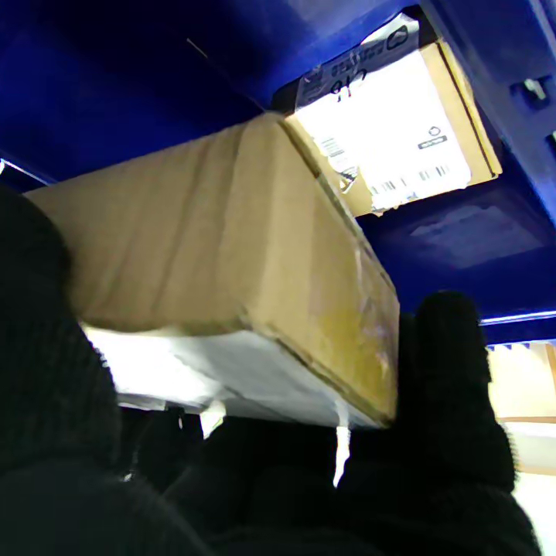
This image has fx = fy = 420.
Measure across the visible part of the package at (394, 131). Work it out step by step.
Physical span ≈ 10.8 cm
Opposite edges: (345, 53), (434, 194)
Span in the image = √((434 - 345)² + (194 - 53)²) = 167 px
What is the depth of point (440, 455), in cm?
10.0
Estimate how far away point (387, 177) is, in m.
0.283
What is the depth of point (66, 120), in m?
0.197
